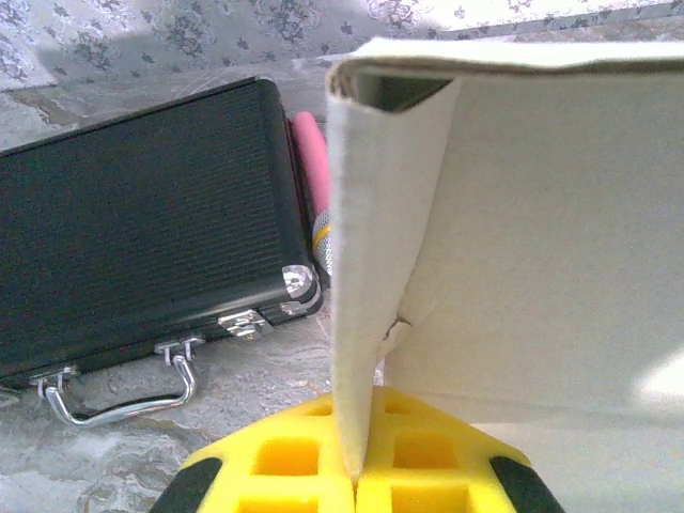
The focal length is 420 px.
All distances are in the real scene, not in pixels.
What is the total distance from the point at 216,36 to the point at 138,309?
33.0 centimetres

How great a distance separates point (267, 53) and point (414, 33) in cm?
16.2

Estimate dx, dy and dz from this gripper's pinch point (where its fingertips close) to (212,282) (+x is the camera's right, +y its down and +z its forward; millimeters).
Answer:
(-86, -19, 170)

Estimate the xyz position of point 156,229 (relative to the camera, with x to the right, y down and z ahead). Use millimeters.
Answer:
(-132, -19, 290)

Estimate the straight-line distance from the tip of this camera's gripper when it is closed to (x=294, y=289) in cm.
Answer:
17.1

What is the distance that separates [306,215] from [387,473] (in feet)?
0.871

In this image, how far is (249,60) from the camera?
476mm

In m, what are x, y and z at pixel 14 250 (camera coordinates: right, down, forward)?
(-0.244, -0.005, 0.304)

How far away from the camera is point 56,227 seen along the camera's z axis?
30.8cm

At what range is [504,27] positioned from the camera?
42.3 centimetres

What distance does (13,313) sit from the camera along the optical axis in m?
0.278

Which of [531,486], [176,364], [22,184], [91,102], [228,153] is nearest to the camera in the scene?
[531,486]

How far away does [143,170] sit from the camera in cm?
31.9

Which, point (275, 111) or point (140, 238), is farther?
point (275, 111)

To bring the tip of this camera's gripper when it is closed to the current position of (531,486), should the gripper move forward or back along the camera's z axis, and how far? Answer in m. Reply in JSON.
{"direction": "back", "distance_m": 0.038}

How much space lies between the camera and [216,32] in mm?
447

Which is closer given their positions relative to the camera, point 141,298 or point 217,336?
point 141,298

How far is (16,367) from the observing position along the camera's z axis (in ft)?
0.890

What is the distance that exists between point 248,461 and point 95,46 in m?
0.553

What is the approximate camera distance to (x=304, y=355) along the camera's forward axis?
0.300 meters

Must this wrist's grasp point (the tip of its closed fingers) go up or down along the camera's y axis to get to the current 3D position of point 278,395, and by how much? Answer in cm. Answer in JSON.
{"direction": "down", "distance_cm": 6.1}

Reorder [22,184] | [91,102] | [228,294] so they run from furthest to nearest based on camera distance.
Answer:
1. [91,102]
2. [22,184]
3. [228,294]

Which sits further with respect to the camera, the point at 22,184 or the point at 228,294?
the point at 22,184

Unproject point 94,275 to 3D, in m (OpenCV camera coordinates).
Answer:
(-0.171, 0.012, 0.281)

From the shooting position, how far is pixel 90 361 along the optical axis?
0.285 m

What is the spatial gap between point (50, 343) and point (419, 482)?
0.289m

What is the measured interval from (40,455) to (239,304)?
0.641 feet
